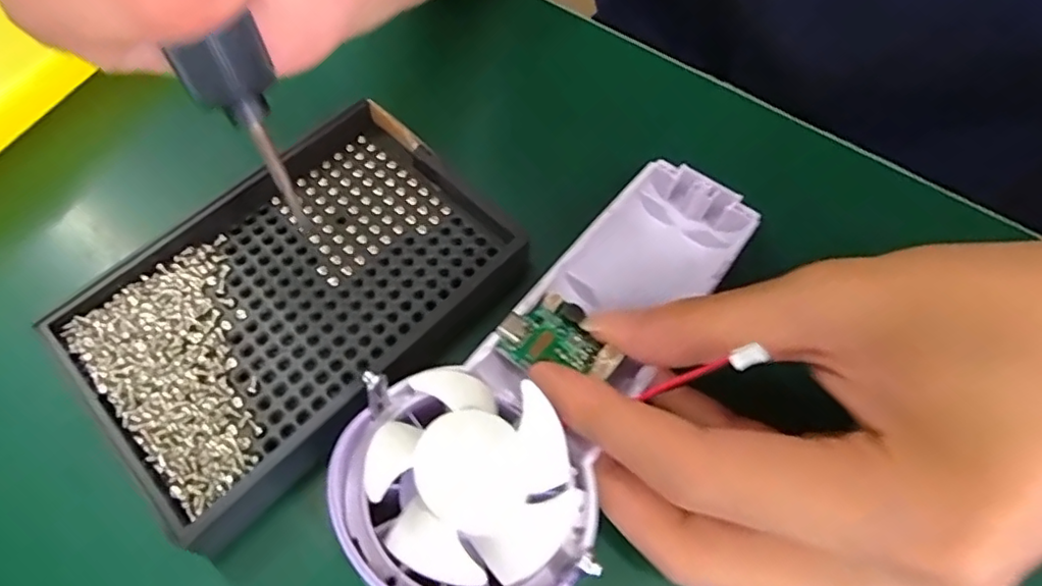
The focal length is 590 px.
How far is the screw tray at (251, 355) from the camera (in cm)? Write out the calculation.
Edges: (121, 457), (443, 163)
Real span ≈ 14.5 cm
Span in the image = √((443 − 121)² + (457 − 163)²) = 436 px
Distance = focal length × real span ÷ span in the image = 590 × 14.5 ÷ 436 = 19.6 cm
